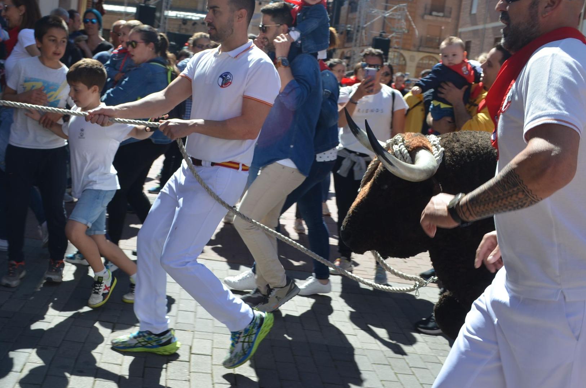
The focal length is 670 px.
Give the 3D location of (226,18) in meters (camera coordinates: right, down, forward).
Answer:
(-0.39, -1.02, 3.91)

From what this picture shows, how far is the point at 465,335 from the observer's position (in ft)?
8.37

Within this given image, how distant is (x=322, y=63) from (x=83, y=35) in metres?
4.61

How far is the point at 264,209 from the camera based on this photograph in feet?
16.7

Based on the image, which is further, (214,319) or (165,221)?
(214,319)

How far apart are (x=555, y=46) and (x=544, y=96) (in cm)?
22

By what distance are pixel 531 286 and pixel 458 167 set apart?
38.1 inches

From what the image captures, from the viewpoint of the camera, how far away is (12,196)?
16.3ft

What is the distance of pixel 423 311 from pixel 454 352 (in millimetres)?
3357

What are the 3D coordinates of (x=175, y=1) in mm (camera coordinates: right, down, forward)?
(-8042, -13172, 45630)

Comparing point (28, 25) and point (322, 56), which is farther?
point (28, 25)

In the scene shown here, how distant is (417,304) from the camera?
6015mm

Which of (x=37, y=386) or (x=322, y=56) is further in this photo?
(x=322, y=56)

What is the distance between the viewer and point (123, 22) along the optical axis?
8.41 m

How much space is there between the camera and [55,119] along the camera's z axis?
488 centimetres

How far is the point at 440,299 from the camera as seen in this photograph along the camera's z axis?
3.49m

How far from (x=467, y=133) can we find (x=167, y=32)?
69.9 ft

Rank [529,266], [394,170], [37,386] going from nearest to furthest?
1. [529,266]
2. [394,170]
3. [37,386]

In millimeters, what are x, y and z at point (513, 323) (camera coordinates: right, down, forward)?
(754, 444, 2344)

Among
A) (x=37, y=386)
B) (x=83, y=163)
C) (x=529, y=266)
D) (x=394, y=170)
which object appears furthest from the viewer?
(x=83, y=163)

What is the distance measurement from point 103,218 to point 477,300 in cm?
316

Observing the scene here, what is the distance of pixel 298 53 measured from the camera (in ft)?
16.7

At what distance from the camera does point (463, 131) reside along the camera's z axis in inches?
132
